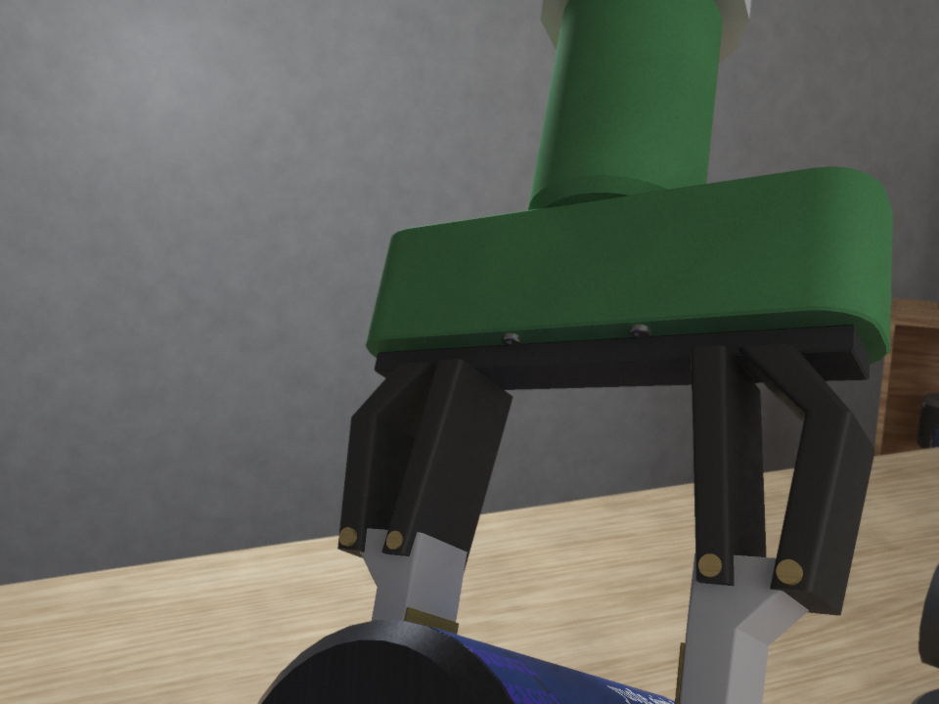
<question>Compute the depth of the spot at column 900, row 670 in camera coordinates. [cm]</question>
<answer>About 70.4 cm from the camera.</answer>
<question>What's the camera depth reading for the spot at column 588, row 342, in cm?</question>
<answer>Roughly 22.5 cm from the viewpoint.</answer>
<question>The spot at column 687, row 76 from the spot at column 900, row 670, distance, in cm?</question>
<answer>Estimated: 62.1 cm.</answer>
<question>So how far away from us is the spot at column 605, row 157 in this picture, in cm?</question>
<answer>Looks like 22.7 cm.</answer>
